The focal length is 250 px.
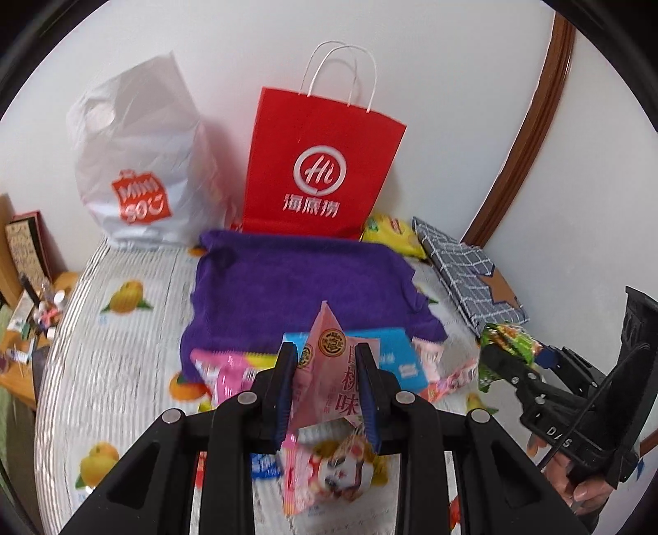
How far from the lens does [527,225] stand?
53.7 cm

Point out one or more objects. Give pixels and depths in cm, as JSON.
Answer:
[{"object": "purple towel", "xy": [304, 284], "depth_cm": 40.1}, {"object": "fruit-print tablecloth", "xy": [123, 350], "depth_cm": 23.2}, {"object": "white plastic bag", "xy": [140, 181], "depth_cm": 26.4}, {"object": "red paper bag", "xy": [321, 177], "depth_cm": 38.4}, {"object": "pink snack packet", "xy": [333, 371], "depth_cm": 10.1}]

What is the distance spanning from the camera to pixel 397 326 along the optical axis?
0.386 metres

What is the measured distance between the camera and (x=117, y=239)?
32.0 cm

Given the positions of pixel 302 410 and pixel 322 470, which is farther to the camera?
pixel 322 470

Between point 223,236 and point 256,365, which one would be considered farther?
point 223,236

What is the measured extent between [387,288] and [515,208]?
0.532m

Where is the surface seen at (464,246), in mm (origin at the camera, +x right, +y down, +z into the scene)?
(413, -118, 660)

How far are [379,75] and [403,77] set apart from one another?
2.05 inches

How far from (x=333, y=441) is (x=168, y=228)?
1.243ft

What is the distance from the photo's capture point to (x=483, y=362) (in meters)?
0.165

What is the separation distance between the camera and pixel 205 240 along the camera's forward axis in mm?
352

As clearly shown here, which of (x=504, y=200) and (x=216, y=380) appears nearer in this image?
(x=216, y=380)

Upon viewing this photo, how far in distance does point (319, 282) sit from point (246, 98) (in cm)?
35.6

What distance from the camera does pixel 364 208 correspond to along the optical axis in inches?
17.31

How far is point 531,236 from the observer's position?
0.527 meters

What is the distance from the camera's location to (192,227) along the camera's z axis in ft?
1.171

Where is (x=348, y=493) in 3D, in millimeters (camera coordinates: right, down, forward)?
(20, 171, 156)
